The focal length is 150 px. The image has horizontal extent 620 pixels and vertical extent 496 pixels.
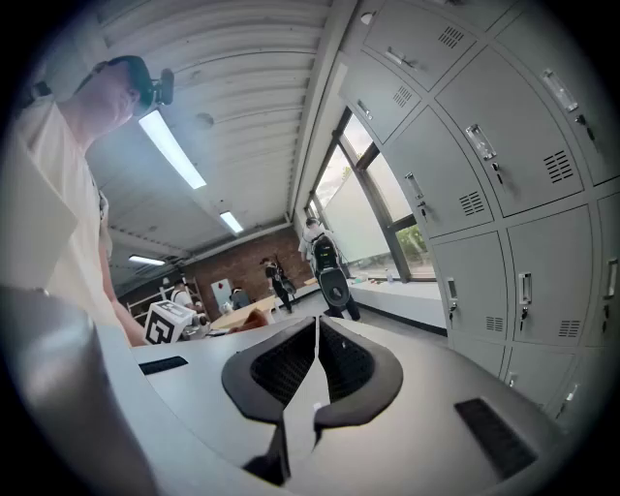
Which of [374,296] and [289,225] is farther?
[289,225]

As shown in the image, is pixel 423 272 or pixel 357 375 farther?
pixel 423 272

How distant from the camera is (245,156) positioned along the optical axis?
1.935 m

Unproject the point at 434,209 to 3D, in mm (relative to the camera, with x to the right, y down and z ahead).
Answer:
(426, -121, 417)

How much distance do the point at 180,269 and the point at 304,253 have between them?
14.466 feet

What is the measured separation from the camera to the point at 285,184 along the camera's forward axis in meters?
3.144

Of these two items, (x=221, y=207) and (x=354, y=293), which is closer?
(x=354, y=293)

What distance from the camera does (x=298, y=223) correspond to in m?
4.051

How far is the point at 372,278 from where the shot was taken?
2.043 m

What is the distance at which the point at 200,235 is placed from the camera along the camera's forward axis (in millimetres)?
3450

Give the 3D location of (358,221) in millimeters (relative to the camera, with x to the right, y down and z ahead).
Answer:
(699, -346, 2118)

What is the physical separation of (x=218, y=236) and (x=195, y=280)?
1.509 m

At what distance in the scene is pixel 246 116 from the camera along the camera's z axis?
4.342ft

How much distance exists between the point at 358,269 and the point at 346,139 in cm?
210.6

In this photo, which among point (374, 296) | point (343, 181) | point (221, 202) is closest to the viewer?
point (374, 296)

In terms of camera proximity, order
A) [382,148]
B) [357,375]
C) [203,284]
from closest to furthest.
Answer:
[357,375] → [382,148] → [203,284]

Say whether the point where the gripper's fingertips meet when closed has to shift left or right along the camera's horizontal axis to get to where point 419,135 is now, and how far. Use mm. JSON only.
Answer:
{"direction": "right", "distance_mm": 367}

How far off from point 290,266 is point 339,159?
10.026 feet

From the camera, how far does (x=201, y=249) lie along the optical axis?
12.412ft

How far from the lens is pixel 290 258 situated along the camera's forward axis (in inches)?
164.66

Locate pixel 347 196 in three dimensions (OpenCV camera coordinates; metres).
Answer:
(0.545, -0.749, 2.177)

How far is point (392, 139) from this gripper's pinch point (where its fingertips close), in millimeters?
662

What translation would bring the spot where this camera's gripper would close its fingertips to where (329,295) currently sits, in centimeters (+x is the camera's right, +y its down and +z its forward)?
(21.4, 54.7, 154.3)

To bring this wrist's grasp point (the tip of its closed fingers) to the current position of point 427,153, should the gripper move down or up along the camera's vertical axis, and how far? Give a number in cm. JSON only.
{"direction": "up", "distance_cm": 35.3}

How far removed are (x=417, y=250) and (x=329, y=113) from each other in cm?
187.6

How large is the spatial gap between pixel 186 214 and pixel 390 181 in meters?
3.506

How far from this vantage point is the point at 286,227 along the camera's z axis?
4341 mm
